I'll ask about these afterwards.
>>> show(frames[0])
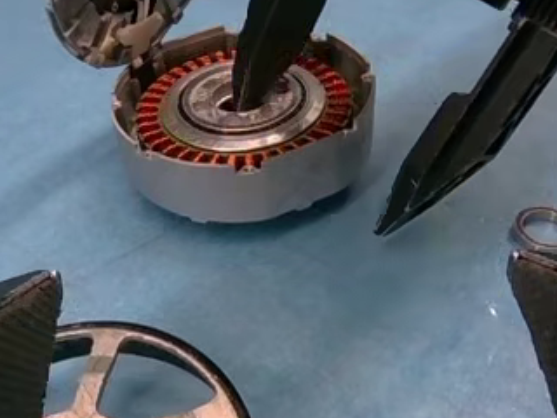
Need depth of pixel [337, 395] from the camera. 18 centimetres
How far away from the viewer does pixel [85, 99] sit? 26 centimetres
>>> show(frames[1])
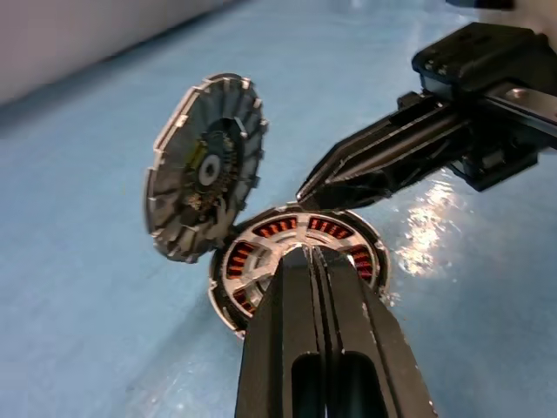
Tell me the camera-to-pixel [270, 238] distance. 19 centimetres
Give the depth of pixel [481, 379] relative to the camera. 16 centimetres
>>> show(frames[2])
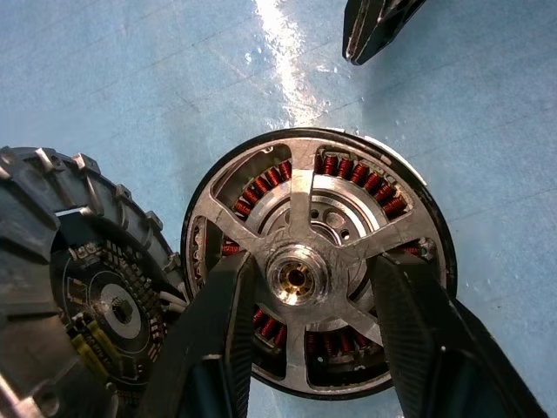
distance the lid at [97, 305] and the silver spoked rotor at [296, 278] 5 centimetres
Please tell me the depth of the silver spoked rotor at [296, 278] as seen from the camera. 10 centimetres
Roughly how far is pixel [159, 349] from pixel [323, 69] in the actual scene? 15 centimetres
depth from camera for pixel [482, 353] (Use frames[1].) 17 centimetres
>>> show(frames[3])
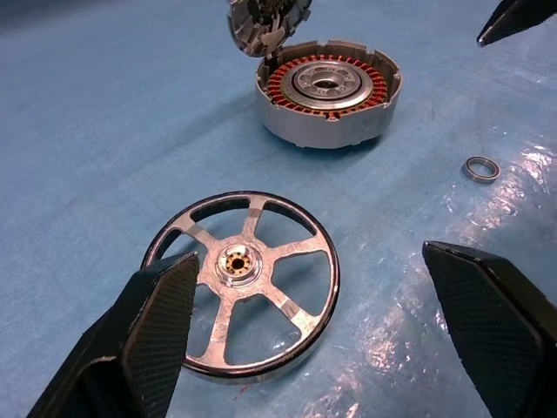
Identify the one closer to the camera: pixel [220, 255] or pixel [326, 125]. Pixel [220, 255]
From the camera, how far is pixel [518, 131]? 22 centimetres
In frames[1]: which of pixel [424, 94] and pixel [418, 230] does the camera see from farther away Pixel [418, 230]
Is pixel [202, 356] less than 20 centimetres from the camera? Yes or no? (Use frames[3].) Yes
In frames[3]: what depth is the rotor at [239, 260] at 14 centimetres
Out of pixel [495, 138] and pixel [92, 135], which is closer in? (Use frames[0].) Pixel [495, 138]
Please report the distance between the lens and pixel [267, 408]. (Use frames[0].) 17 centimetres
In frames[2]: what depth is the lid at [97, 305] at 8 centimetres
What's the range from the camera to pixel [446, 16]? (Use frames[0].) 30 centimetres
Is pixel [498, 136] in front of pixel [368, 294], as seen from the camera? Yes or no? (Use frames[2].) No
